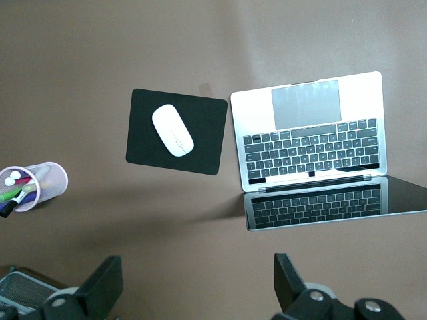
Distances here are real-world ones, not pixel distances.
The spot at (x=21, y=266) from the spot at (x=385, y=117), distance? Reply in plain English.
Looks like 35.0 inches.
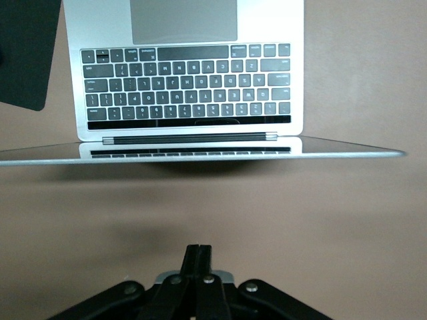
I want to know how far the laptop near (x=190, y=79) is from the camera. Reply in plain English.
I'd say 13.2 inches.
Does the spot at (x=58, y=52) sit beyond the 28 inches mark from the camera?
no
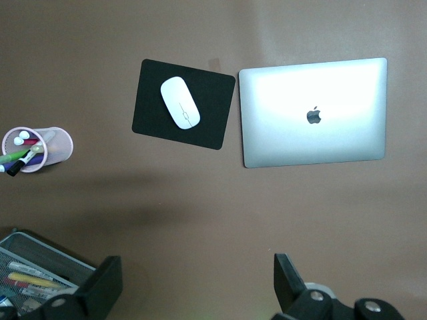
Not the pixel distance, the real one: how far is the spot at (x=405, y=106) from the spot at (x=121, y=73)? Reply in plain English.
They're about 24.0 inches apart.
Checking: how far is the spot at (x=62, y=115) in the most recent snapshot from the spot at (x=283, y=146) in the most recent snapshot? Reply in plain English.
My estimate is 19.8 inches.
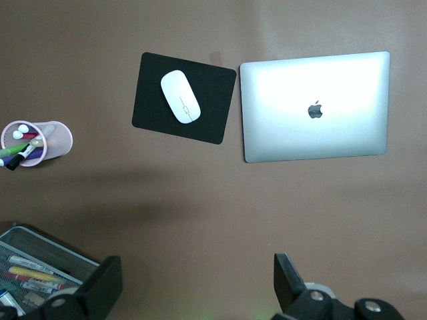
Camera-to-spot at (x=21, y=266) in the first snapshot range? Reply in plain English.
Estimated at 24.3 inches.
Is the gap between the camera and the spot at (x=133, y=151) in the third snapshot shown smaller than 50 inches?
yes
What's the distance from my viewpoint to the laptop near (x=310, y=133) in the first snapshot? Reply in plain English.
It's 20.9 inches away.
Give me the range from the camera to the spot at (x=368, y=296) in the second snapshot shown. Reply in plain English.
14.9 inches or so.
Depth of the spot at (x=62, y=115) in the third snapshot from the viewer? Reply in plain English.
About 22.9 inches from the camera.
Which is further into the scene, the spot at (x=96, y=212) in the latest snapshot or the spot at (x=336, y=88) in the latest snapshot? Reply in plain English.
The spot at (x=96, y=212) in the latest snapshot, by depth.
